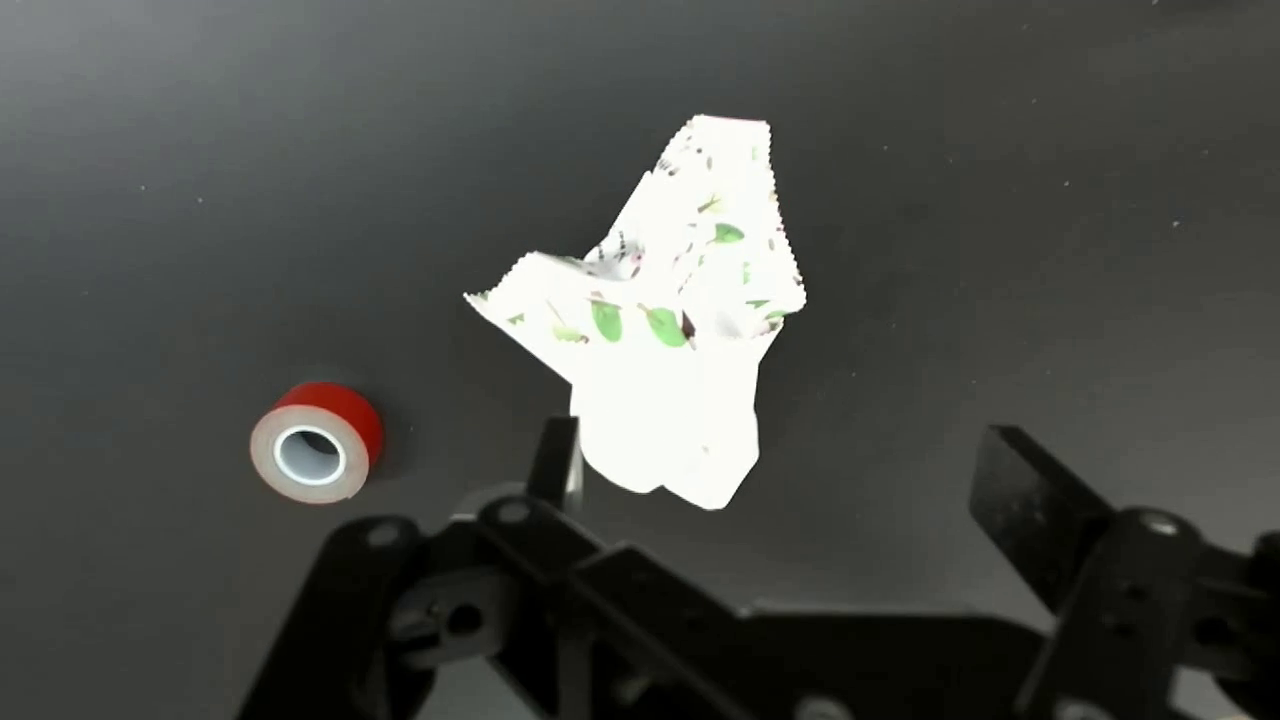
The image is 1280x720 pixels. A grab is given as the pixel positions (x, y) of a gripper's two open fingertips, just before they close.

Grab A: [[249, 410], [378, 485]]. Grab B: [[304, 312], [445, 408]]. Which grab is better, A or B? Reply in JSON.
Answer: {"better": "A", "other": "misses"}

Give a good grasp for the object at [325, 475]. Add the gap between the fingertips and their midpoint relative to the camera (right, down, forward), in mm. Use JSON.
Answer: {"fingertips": [[252, 392], [395, 474]], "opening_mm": 74, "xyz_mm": [-149, 34, 345]}

